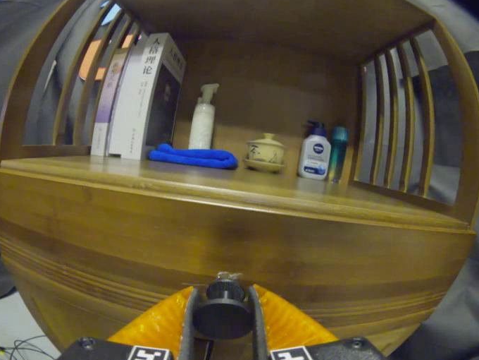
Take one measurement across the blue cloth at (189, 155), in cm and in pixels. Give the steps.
Real span ≈ 13.9 cm
Edge pixels: (150, 151), (236, 161)
Apparent span = √((236 - 150)² + (161 - 151)²) = 87 px
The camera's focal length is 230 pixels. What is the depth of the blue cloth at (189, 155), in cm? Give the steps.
Depth = focal length · real span / apparent span = 230 · 13.9 / 87 = 36.7 cm
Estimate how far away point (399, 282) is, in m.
0.145
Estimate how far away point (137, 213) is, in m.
0.140
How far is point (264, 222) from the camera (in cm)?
13.7
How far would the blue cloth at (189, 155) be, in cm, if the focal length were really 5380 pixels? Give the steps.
Depth = focal length · real span / apparent span = 5380 · 13.9 / 87 = 859.6 cm
